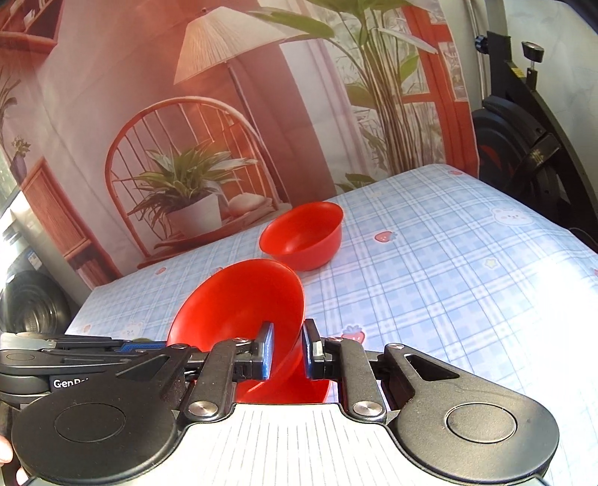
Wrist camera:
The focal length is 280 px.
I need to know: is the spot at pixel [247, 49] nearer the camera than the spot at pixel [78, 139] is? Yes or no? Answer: yes
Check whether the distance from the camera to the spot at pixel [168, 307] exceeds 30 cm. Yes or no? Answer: yes
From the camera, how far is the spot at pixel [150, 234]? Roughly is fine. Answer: about 67 cm
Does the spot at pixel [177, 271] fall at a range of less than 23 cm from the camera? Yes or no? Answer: no
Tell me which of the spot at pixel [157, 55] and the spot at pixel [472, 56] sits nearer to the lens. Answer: the spot at pixel [157, 55]
